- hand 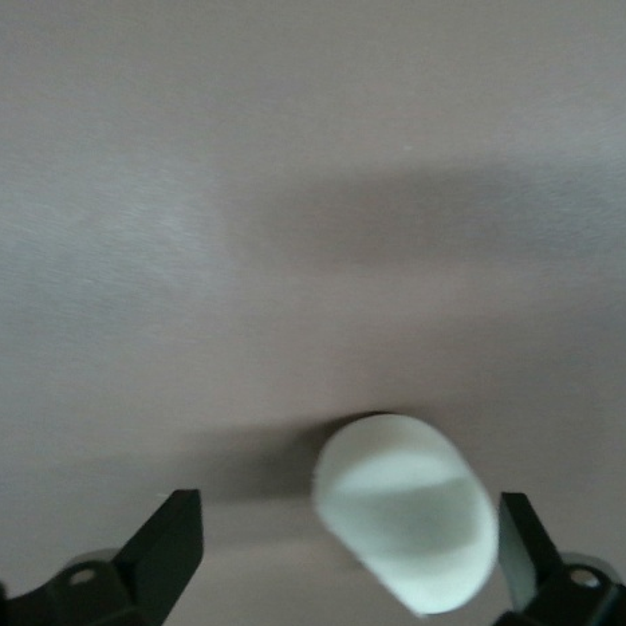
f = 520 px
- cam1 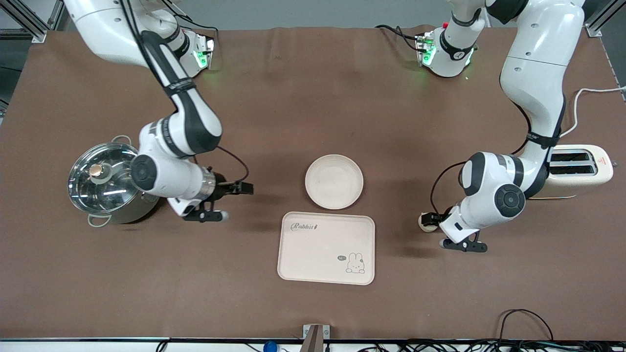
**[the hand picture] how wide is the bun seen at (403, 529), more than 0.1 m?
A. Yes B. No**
B

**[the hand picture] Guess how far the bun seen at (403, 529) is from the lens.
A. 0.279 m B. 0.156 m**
B

